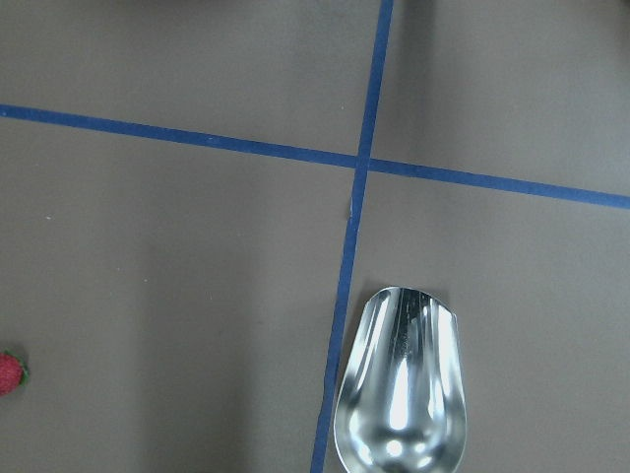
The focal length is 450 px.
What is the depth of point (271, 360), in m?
0.370
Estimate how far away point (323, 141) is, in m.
0.367
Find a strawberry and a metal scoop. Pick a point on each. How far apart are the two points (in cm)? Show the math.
Strawberry: at (14, 373), depth ≈ 34.8 cm
Metal scoop: at (401, 406), depth ≈ 35.2 cm
Gap in the image plane ≈ 29.8 cm
Depth gap = 35.2 − 34.8 = 0.4 cm
Straight-line distance = √(gap in the image plane² + depth gap²) = √(29.8² + 0.4²) = 29.8 cm
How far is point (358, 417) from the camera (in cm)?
35.4
